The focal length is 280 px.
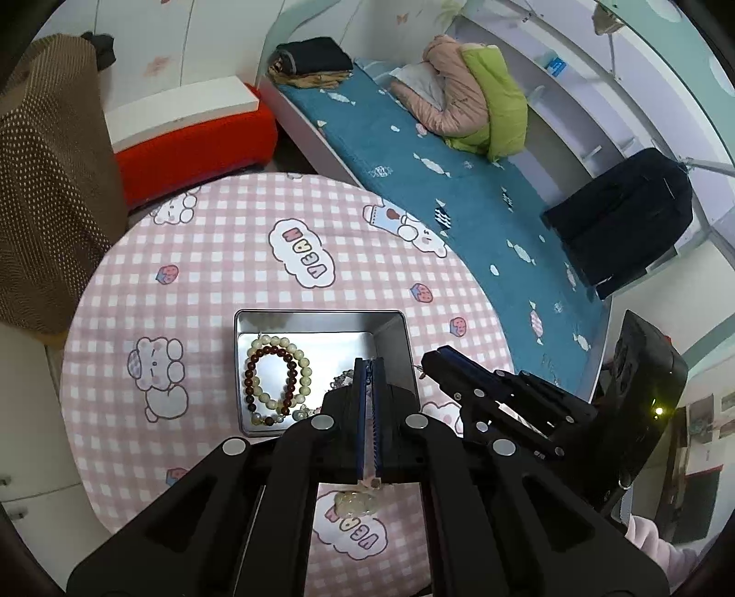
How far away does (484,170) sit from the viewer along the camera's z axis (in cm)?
119.7

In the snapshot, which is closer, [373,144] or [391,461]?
[391,461]

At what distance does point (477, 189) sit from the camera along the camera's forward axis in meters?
1.08

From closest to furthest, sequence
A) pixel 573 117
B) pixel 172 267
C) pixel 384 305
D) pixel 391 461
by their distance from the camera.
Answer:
pixel 391 461 < pixel 172 267 < pixel 384 305 < pixel 573 117

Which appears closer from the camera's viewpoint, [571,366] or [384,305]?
[384,305]

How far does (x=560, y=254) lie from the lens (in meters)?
1.20

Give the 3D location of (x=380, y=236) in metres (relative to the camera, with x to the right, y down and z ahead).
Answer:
(0.016, -0.077, 0.365)

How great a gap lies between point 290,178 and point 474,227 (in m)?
0.78

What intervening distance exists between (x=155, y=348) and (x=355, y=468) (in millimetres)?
242

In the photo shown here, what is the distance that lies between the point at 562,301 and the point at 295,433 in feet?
4.21

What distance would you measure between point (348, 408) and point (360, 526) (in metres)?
0.23

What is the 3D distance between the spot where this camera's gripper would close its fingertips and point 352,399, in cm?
3.7

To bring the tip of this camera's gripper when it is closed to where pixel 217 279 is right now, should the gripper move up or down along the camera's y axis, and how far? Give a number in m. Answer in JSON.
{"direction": "up", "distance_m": 0.051}

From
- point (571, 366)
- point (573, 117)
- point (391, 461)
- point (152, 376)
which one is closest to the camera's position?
point (391, 461)

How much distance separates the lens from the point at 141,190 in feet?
2.42

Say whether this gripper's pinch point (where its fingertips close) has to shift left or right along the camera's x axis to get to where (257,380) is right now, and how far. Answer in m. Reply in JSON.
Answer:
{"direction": "left", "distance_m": 0.098}

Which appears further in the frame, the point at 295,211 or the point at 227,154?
the point at 227,154

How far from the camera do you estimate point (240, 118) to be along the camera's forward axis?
833 millimetres

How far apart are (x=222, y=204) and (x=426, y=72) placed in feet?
4.28

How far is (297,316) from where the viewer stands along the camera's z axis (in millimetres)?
222

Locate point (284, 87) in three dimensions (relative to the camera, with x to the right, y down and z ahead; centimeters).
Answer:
(-34.6, -85.4, 89.3)

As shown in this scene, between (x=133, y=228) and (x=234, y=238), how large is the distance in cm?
13.2

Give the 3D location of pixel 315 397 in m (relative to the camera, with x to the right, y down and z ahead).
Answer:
(-0.050, 0.096, 0.252)

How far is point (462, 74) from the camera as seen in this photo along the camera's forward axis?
0.92 m

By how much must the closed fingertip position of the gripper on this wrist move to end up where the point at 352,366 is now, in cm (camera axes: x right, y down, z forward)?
(-1.6, 3.7, 14.9)

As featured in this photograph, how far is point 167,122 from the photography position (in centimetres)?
64.9

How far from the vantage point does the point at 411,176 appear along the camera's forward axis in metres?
0.92
